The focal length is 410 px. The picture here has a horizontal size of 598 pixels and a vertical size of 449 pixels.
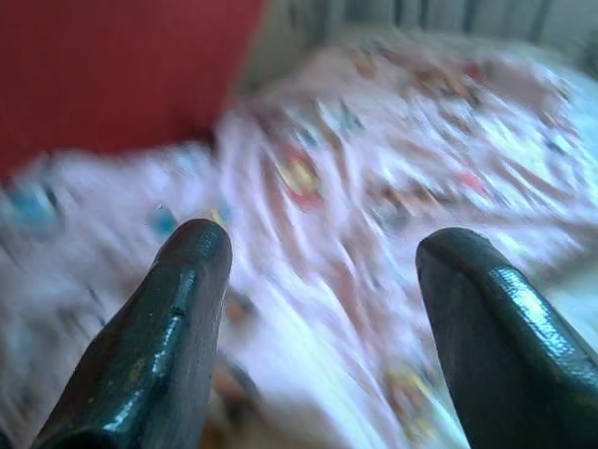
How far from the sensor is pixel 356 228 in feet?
1.759

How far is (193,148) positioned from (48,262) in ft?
1.081

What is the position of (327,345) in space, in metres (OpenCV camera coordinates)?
(0.026, 0.111, 0.373)

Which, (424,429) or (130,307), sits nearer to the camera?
(130,307)

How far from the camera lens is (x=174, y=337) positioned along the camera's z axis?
0.199 ft

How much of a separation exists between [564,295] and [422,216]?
20.7 centimetres

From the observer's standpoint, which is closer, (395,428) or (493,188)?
(395,428)

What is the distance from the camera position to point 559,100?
2.895 feet

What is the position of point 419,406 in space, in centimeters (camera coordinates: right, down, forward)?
(10.9, 16.7, 37.0)

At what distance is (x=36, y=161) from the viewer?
0.456 metres

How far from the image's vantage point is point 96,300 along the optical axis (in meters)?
0.403

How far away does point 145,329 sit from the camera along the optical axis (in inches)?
2.39

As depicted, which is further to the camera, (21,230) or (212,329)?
(21,230)

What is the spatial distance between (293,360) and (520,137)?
2.360 ft

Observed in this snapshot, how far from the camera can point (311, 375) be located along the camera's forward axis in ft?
1.016

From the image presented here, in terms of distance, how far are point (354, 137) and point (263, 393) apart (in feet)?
1.891

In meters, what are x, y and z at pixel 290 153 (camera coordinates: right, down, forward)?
(-0.015, -0.122, 0.703)

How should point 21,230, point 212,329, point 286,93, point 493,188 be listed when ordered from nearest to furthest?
point 212,329 < point 21,230 < point 493,188 < point 286,93

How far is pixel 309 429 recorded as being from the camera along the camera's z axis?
0.279 meters

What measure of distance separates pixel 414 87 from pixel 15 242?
84.6cm

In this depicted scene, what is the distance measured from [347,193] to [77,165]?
1.228 feet

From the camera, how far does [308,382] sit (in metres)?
0.298

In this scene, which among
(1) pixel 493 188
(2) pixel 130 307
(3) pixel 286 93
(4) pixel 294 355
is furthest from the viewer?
(3) pixel 286 93
